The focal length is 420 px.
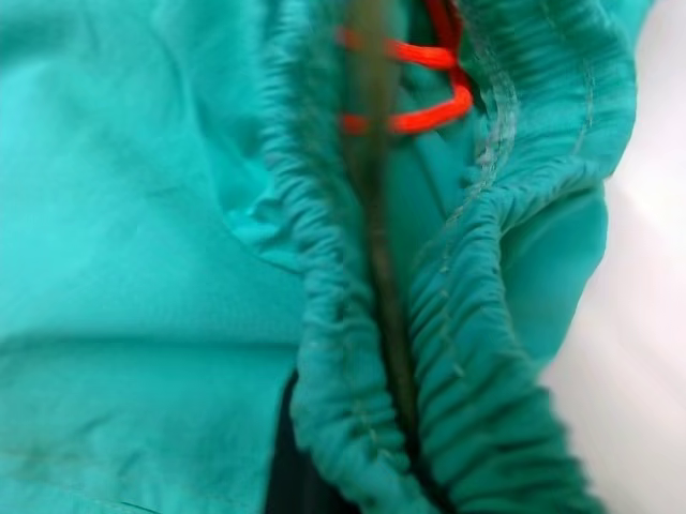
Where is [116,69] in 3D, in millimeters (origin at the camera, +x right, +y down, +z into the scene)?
(-74, -63, 139)

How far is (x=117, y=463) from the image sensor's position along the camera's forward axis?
0.113 meters

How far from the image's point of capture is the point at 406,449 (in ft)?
0.293

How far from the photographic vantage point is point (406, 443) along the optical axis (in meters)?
0.090

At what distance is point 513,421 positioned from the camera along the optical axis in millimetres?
80

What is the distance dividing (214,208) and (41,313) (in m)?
0.057

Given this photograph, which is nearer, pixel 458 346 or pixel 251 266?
pixel 458 346

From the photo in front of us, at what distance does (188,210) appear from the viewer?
0.428 feet

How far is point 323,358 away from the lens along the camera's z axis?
8.2cm

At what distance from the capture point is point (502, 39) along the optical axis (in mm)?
118

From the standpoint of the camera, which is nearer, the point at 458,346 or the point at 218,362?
the point at 458,346

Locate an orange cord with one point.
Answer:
(430, 115)

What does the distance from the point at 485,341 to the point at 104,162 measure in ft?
0.406

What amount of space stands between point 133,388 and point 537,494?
0.339 feet

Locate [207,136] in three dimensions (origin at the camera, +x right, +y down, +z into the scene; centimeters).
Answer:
(-4.1, -3.8, 13.1)

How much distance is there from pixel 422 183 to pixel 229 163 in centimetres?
5.8

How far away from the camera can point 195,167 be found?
0.132m
